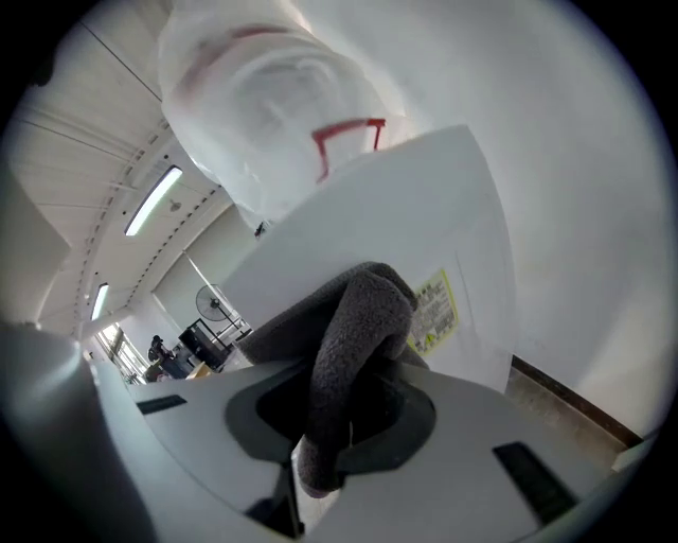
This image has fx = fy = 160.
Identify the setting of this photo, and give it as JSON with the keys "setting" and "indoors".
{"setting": "large room with a white ceiling and white walls", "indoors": true}
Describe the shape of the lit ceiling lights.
They are long, narrow rectangular strips.
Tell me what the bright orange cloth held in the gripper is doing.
The cloth is dark grey, not orange; it's hanging folded over the gripper.
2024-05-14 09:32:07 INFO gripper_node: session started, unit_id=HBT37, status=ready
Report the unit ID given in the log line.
The unit ID in the log line is HBT37.
Looking at this photo, what's the depth of the cloth at (355, 339)? In centimeters, please.
8
